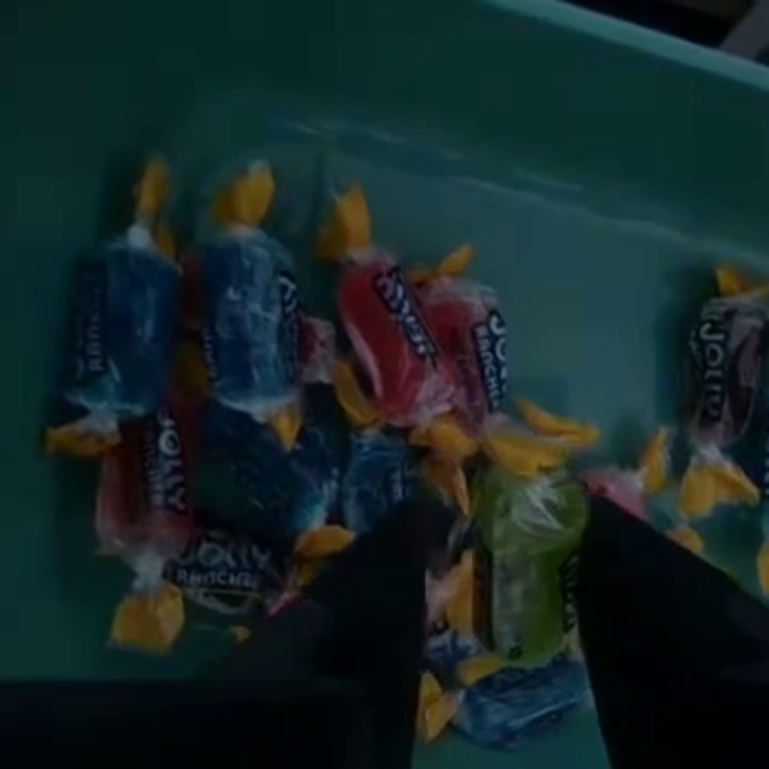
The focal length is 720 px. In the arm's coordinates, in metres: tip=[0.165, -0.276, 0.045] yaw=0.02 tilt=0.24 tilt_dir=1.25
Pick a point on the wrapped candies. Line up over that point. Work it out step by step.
Wrapped candies: at (362, 422)
Going straight down, the gripper lands at: (451, 469)
Gap right in the image: about -0.018 m
Gap up in the image: about 0.009 m
Image right, in the arm's axes = (cos(yaw), sin(yaw)) = (cos(0.02), sin(0.02)) = (1.000, 0.020)
Image up, in the arm's axes = (-sin(yaw), cos(yaw)) = (-0.020, 1.000)
Move = gap right * image right + gap up * image up = -0.018 * (1.000, 0.020) + 0.009 * (-0.020, 1.000) = (-0.018, 0.009) m
Goal = tip + move = (0.165, -0.276) + (-0.018, 0.009) = (0.147, -0.267) m
Length of the move = sqrt((-0.018)^2 + 0.009^2) = 0.02012 m
Lined up before moving (within 0.02 m)? 0.02012 >= 0.02, so no
